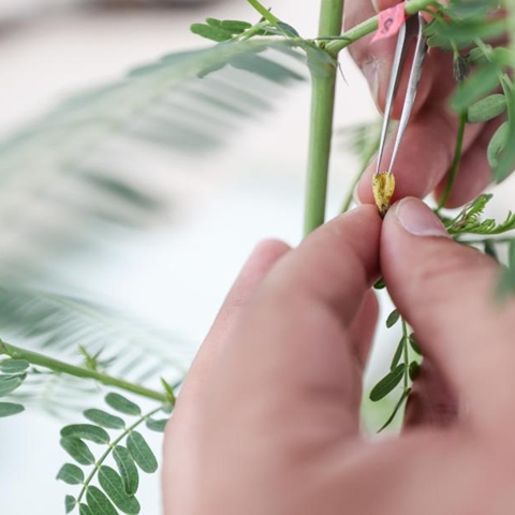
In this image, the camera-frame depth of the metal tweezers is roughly 247 millimeters.
